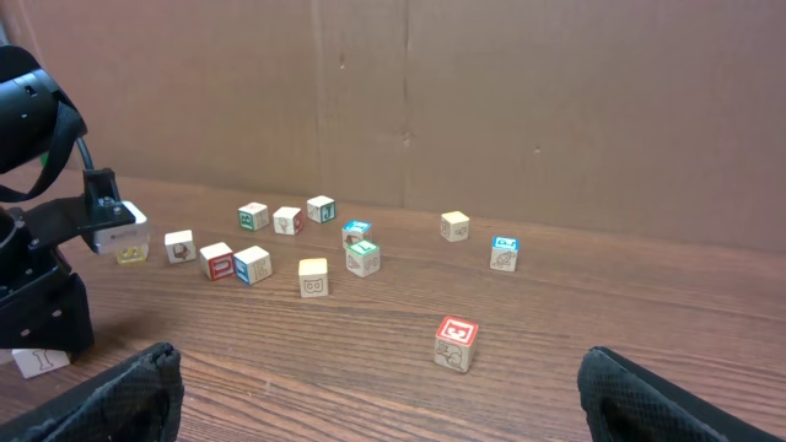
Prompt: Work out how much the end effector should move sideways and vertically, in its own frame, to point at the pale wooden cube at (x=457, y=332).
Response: 56 millimeters to the right; 154 millimeters down.

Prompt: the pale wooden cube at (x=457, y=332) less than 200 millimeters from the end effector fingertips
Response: No.

